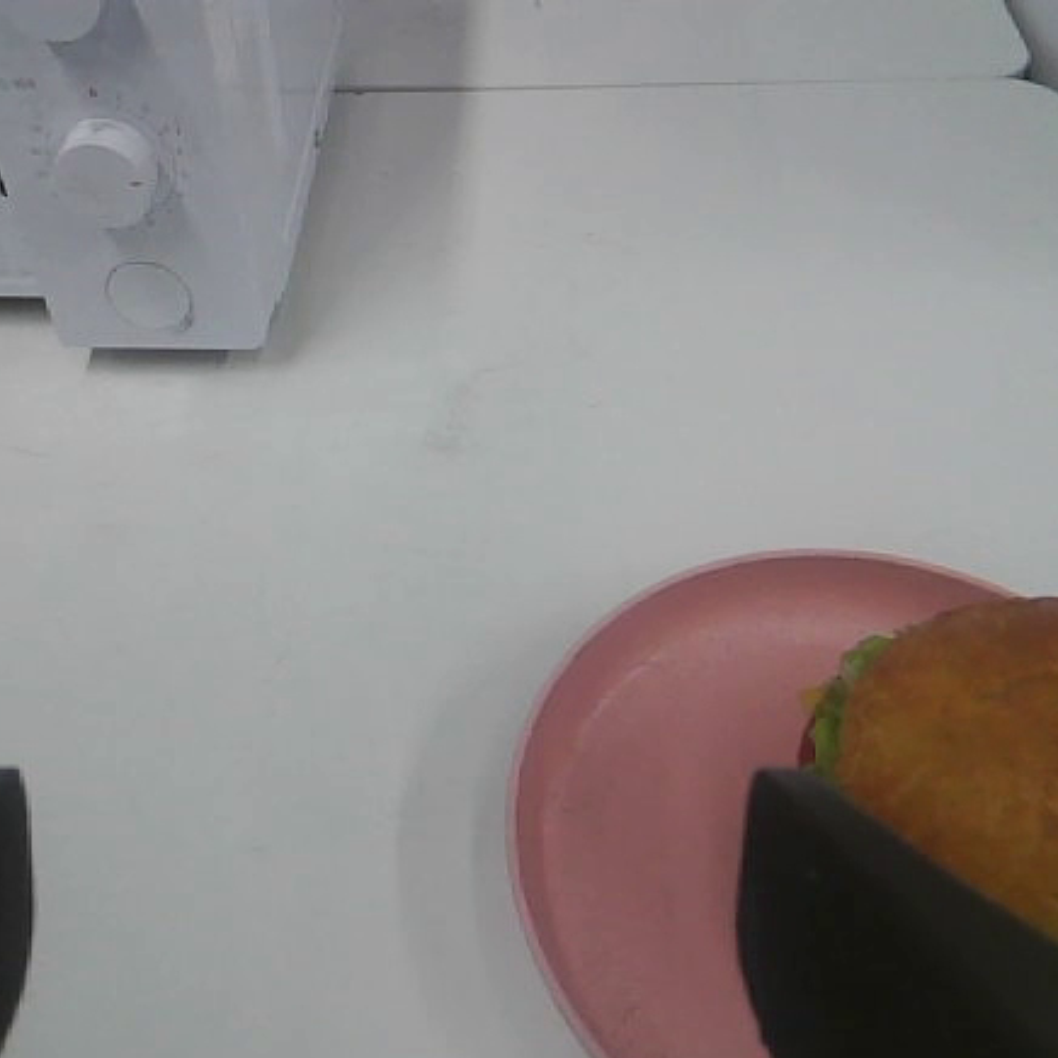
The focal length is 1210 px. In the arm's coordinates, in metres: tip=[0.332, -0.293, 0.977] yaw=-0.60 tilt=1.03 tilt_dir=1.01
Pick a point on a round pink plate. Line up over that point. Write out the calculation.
Round pink plate: pixel (668, 804)
Where the gripper would land: below the image
Gap right in the image ~ 0.075 m
Gap up in the image ~ 0.115 m
Image right, in the arm's axes = (cos(yaw), sin(yaw)) = (cos(-0.60), sin(-0.60)) = (0.825, -0.565)
Image up, in the arm's axes = (-sin(yaw), cos(yaw)) = (0.565, 0.825)
Move = gap right * image right + gap up * image up = 0.075 * (0.825, -0.565) + 0.115 * (0.565, 0.825) = (0.127, 0.053) m
Goal = tip + move = (0.332, -0.293) + (0.127, 0.053) = (0.459, -0.240) m
Length of the move = sqrt(0.127**2 + 0.053**2) = 0.138 m
Lined up to begin with (within 0.02 m)? 0.138 >= 0.02, so no
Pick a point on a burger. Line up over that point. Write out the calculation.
Burger: pixel (1032, 755)
Where the gripper would land: below the image
Gap right in the image ~ 0.138 m
Gap up in the image ~ 0.078 m
Image right, in the arm's axes = (cos(yaw), sin(yaw)) = (cos(-0.60), sin(-0.60)) = (0.825, -0.565)
Image up, in the arm's axes = (-sin(yaw), cos(yaw)) = (0.565, 0.825)
Move = gap right * image right + gap up * image up = 0.138 * (0.825, -0.565) + 0.078 * (0.565, 0.825) = (0.158, -0.014) m
Goal = tip + move = (0.332, -0.293) + (0.158, -0.014) = (0.490, -0.307) m
Length of the move = sqrt(0.158**2 + (-0.014)**2) = 0.159 m
Lined up to begin with (within 0.02 m)? 0.159 >= 0.02, so no
